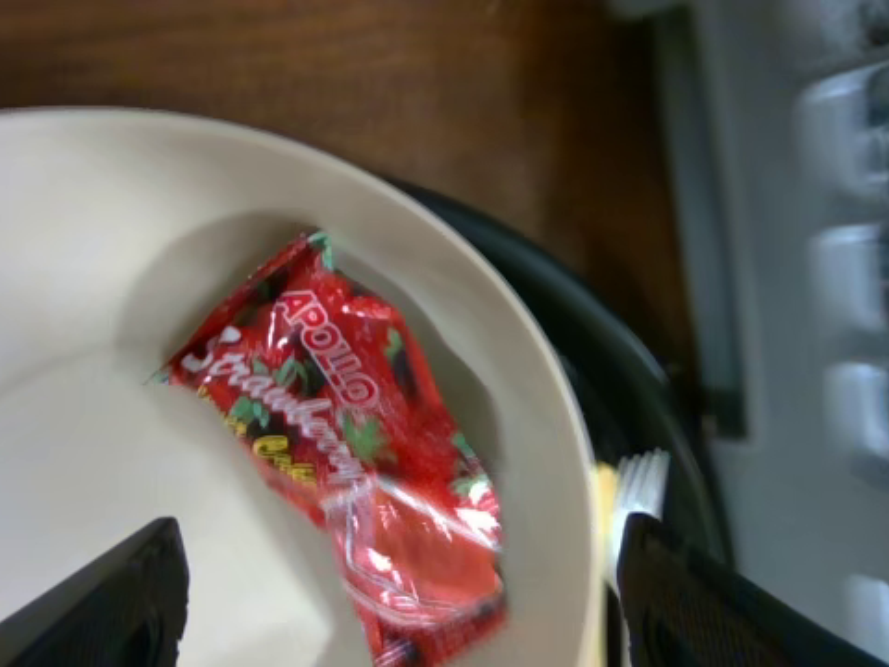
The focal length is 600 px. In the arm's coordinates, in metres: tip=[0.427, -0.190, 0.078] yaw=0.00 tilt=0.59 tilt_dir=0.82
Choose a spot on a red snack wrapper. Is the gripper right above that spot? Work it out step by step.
Red snack wrapper: at (300, 358)
Where the gripper would land: (315, 472)
Error right in the picture ~ -0.002 m
Error up in the picture ~ 0.026 m
Picture right, in the arm's axes = (cos(yaw), sin(yaw)) = (cos(0.00), sin(0.00)) = (1.000, 0.000)
Picture up, in the arm's axes = (-sin(yaw), cos(yaw)) = (0.000, 1.000)
Move = error right * picture right + error up * picture up = -0.002 * (1.000, 0.000) + 0.026 * (0.000, 1.000) = (-0.002, 0.026) m
Target = tip + move = (0.427, -0.190) + (-0.002, 0.026) = (0.425, -0.164) m
Length of the move = sqrt((-0.002)**2 + 0.026**2) = 0.026 m
Lined up (within 0.02 m)? 0.026 >= 0.02, so no
